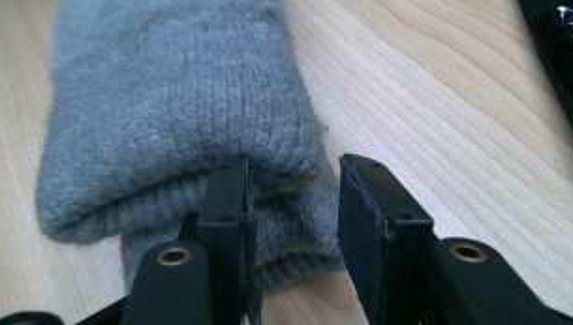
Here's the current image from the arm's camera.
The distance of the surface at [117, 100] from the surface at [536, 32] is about 187 mm.
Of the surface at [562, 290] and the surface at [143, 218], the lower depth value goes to the surface at [143, 218].
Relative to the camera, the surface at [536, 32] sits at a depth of 195 mm.
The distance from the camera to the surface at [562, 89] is 178 mm.
